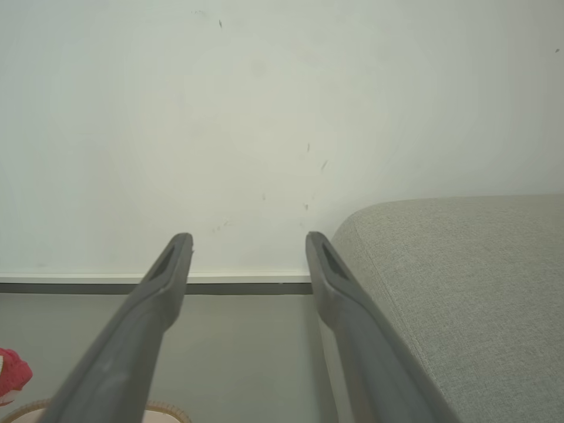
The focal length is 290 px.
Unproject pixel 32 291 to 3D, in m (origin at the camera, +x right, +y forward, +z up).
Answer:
(-0.696, 0.728, -0.221)

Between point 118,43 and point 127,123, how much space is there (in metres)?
0.131

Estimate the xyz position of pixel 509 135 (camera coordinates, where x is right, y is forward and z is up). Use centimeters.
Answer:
(41.4, 55.4, 13.8)

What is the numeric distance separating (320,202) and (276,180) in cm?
10.4

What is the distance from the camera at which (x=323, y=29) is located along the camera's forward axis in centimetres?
47.8

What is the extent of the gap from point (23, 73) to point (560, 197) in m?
0.904

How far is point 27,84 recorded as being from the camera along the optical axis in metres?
0.503

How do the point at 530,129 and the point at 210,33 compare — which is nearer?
the point at 210,33

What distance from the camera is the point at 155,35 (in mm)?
477

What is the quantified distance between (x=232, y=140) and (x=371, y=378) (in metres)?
0.536

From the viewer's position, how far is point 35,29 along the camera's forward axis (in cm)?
46.6

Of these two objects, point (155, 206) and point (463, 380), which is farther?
point (155, 206)

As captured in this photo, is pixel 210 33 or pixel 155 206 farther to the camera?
pixel 155 206

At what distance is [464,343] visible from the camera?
0.786ft

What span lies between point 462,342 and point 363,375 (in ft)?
0.772

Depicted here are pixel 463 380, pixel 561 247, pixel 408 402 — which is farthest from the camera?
pixel 561 247

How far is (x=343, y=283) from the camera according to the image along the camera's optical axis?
0.085 meters

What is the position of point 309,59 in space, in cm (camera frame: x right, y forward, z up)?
(4.5, 49.8, 25.0)

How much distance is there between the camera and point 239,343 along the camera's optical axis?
2.002ft

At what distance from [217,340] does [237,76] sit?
0.535 metres

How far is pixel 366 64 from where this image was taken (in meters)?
0.501

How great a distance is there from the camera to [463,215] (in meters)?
0.394

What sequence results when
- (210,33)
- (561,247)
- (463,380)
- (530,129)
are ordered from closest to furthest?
1. (463,380)
2. (561,247)
3. (210,33)
4. (530,129)
